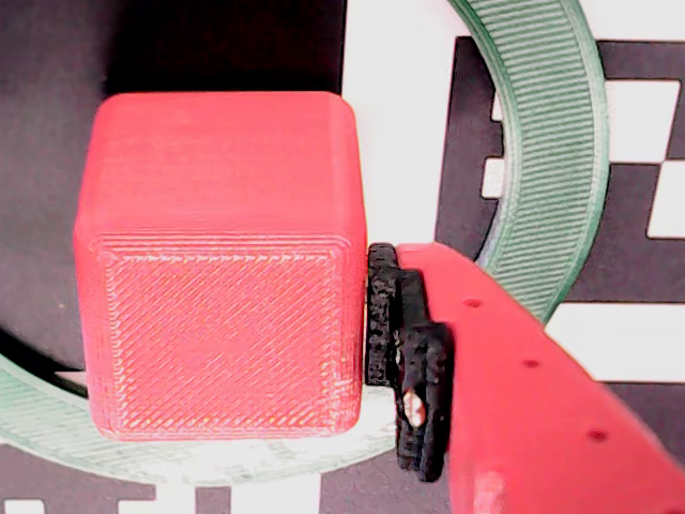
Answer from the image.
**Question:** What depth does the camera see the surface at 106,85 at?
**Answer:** 7.3 cm

